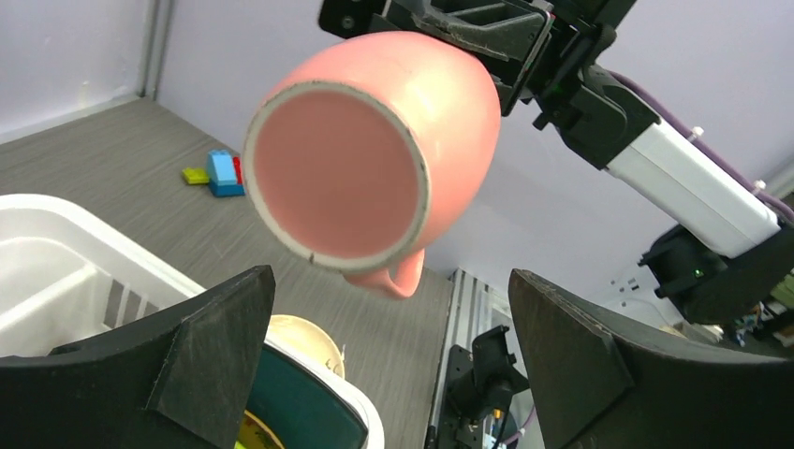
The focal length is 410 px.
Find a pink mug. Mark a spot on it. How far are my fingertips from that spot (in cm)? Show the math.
Where the fingertips would meet: pixel (388, 275), depth ≈ 14.9 cm
Pink mug: pixel (373, 131), depth ≈ 10.9 cm
Forward = object depth − fingertip depth = 10.9 − 14.9 = -4.0 cm
Right of the fingertips ≈ -0.3 cm
Down from the fingertips ≈ -4.4 cm
Straight-line distance = √(forward² + right² + down²) = √((-4.0)² + (-0.3)² + (-4.4)²) = 6.0 cm
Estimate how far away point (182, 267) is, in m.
0.55
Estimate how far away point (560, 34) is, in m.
0.29
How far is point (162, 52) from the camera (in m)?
0.76
